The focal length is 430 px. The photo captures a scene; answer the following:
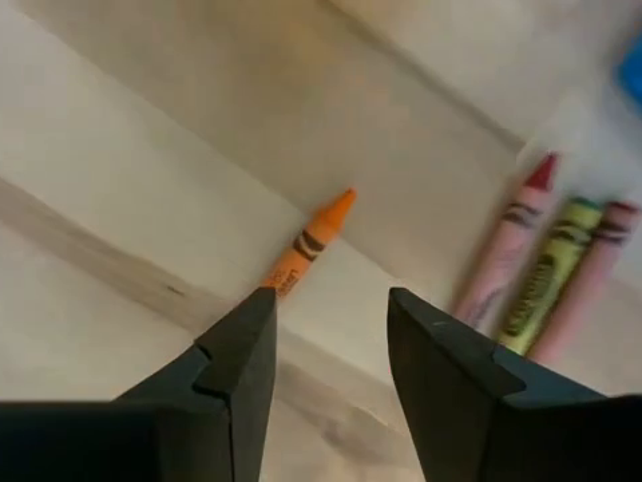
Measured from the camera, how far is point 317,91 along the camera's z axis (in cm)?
12.8

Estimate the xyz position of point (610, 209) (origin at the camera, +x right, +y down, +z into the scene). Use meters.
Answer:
(0.091, -0.010, 0.140)

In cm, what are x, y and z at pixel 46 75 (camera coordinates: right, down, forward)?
(-7.9, -4.8, 12.0)

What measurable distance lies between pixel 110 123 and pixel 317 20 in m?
0.068

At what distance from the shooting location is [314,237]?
5.22 inches

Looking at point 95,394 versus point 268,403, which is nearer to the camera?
point 268,403

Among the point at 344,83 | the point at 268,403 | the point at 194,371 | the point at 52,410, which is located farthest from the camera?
the point at 344,83

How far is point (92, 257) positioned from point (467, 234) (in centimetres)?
11.9

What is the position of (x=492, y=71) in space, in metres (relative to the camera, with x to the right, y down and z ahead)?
(0.051, -0.051, 0.132)

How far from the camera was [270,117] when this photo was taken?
12.9 centimetres

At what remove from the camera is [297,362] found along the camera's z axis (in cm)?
14.6

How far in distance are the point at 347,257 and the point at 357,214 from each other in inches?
0.55

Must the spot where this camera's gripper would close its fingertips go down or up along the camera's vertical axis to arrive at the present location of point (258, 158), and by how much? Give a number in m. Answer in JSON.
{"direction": "up", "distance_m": 0.043}

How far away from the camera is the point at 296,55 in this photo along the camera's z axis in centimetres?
12.6

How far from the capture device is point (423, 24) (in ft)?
0.418

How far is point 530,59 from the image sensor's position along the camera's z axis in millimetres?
132

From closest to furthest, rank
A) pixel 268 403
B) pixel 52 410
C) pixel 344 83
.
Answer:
pixel 52 410, pixel 268 403, pixel 344 83

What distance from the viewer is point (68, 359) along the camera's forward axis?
0.138 m

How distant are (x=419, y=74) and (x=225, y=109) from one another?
0.058 metres

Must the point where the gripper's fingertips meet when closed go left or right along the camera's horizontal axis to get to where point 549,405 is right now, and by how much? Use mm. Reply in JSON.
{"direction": "right", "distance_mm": 24}

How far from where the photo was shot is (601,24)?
0.132 metres

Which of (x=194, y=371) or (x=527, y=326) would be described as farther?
(x=527, y=326)

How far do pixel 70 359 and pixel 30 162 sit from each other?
0.209 feet

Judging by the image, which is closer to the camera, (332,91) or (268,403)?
(268,403)

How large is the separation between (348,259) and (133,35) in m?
0.091

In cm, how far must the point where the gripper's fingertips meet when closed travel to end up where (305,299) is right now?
3.3

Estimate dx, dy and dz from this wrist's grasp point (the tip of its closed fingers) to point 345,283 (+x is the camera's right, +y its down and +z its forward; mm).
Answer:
(3, -4, 32)
